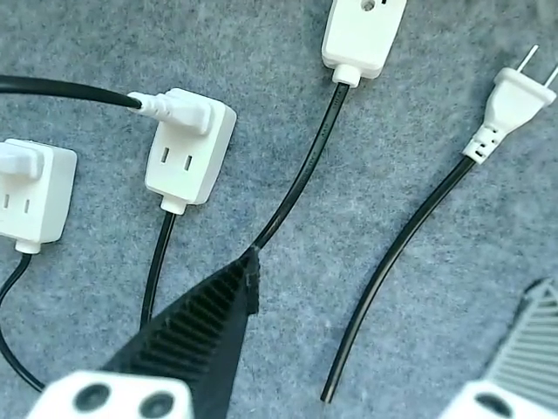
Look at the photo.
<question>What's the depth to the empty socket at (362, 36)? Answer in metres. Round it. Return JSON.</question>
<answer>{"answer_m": 0.16}</answer>
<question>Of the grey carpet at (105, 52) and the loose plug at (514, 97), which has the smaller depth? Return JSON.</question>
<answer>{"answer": "loose plug"}</answer>
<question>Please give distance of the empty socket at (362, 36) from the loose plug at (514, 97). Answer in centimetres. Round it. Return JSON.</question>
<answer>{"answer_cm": 7}</answer>
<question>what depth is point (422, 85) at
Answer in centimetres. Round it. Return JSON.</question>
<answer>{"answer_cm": 18}</answer>
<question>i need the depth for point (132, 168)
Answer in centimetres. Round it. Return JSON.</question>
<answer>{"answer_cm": 20}</answer>
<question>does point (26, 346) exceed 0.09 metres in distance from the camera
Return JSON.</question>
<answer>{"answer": true}</answer>
